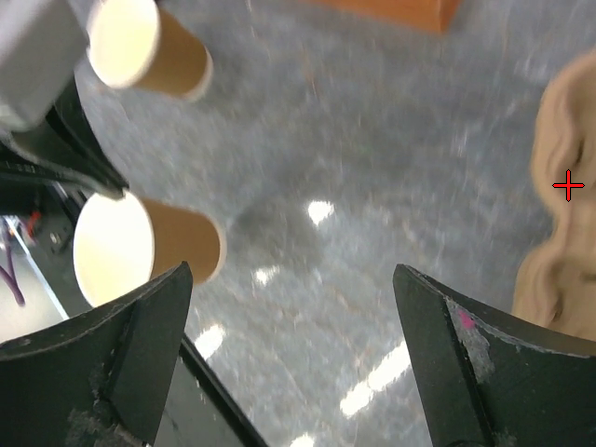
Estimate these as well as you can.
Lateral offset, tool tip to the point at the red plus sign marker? 186 mm right to line up with the point at the red plus sign marker.
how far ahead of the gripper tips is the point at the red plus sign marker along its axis 95 mm ahead.
